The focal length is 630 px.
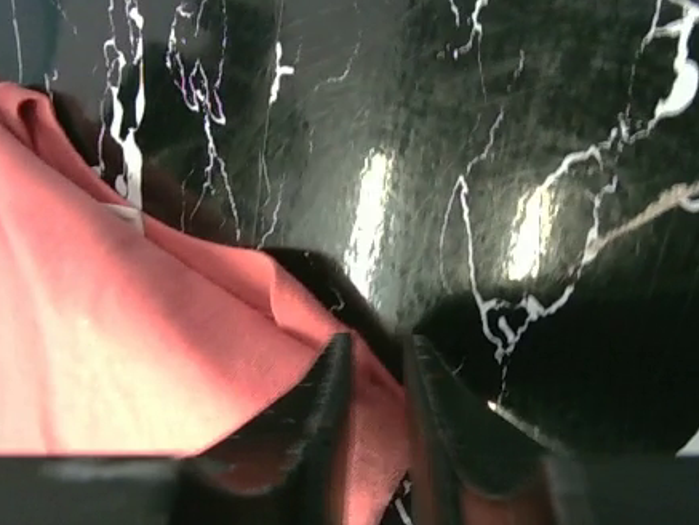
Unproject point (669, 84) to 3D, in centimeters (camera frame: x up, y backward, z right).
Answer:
(3.2, -10.7, 5.7)

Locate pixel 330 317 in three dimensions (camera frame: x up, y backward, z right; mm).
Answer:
(-15, -168, -5)

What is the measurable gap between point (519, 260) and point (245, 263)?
3.34 inches

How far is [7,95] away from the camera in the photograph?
25.2cm

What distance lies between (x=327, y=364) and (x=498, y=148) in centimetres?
5.7

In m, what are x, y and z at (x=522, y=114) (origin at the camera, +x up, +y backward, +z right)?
(0.030, -0.126, 0.035)

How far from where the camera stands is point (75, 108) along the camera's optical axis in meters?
0.24

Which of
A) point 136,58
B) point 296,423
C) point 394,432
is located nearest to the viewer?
point 296,423

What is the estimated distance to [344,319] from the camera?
0.557 ft

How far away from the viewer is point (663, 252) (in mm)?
113

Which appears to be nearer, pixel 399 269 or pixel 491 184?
pixel 491 184

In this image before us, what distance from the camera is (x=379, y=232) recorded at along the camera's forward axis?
0.514ft

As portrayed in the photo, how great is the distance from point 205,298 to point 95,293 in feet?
0.13

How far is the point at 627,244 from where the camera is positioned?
0.383 ft

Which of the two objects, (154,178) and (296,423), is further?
(154,178)

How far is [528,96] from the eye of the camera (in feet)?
0.41

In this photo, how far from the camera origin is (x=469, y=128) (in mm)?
135

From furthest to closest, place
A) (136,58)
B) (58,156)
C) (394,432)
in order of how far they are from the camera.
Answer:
1. (58,156)
2. (136,58)
3. (394,432)

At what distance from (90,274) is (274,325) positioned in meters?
0.07

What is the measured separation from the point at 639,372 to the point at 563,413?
0.02 m

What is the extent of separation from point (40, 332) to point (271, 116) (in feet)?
0.39

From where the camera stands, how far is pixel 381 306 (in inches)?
6.32

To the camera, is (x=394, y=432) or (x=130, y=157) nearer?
(x=394, y=432)
